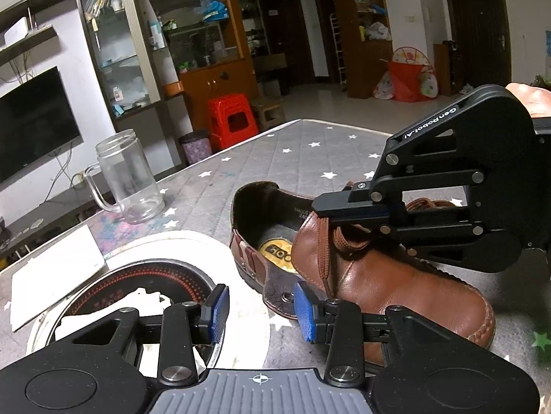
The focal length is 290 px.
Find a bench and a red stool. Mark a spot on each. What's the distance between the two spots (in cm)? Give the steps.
Bench: pixel (300, 155), depth ~ 49.4 cm
Red stool: pixel (232, 116), depth ~ 228.3 cm
Gap across the image ~ 85.4 cm
Depth gap = 228.3 - 49.4 = 178.9 cm
Straight-line distance = sqrt(gap across the image**2 + depth gap**2) = sqrt(85.4**2 + 178.9**2) = 198.2 cm
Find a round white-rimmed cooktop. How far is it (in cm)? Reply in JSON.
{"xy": [140, 277], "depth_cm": 31.6}
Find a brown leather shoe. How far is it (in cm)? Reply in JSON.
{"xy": [377, 284], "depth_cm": 15.3}
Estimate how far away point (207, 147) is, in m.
2.062
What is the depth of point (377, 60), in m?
3.112
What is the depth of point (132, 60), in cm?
153.2
